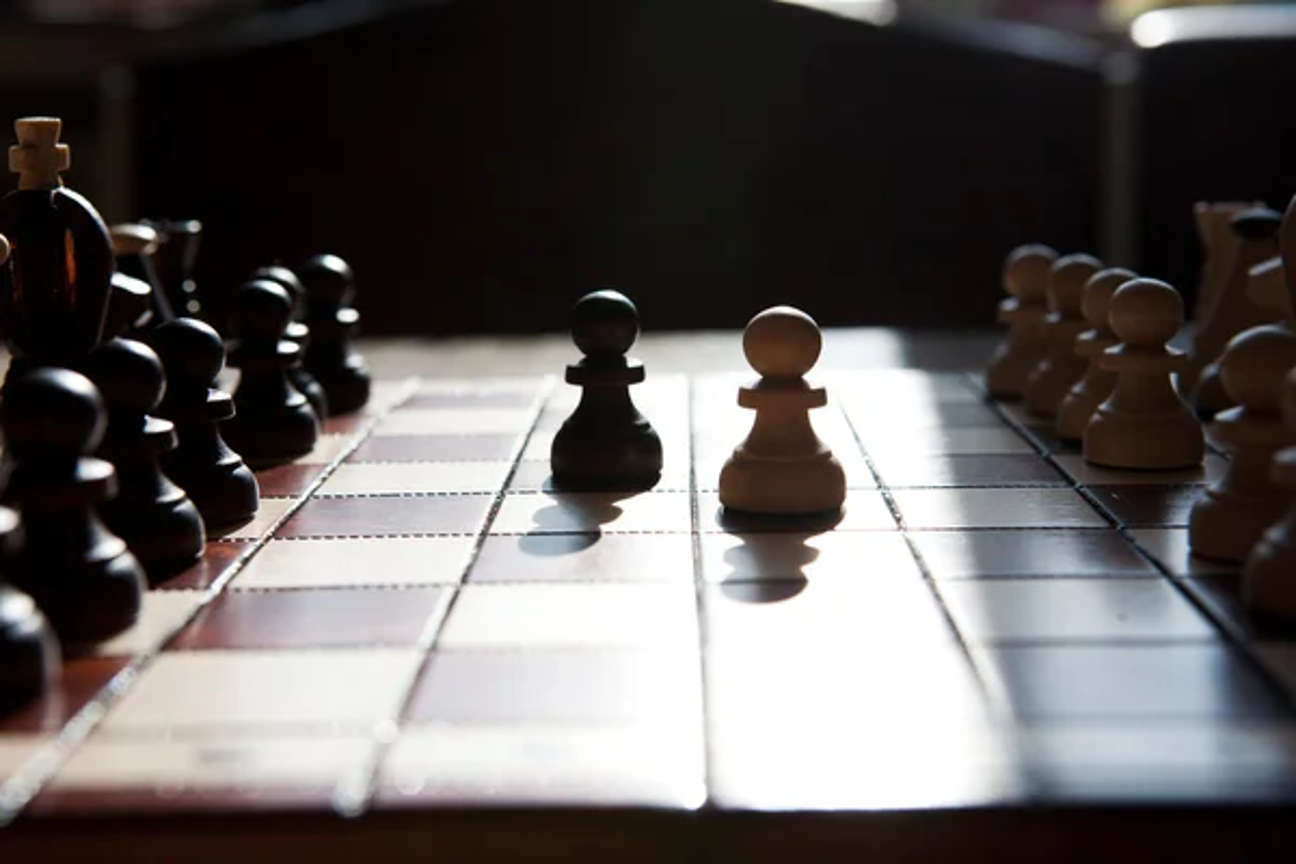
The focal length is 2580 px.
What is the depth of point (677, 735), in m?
0.348
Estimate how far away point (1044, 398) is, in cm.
57.7
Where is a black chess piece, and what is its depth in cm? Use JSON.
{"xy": [141, 461], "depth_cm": 43.2}
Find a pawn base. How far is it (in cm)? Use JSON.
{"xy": [783, 484], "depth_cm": 46.7}
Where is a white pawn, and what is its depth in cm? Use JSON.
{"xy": [783, 424], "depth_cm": 47.9}
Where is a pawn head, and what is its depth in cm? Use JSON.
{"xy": [126, 374], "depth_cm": 42.5}
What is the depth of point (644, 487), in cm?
50.0
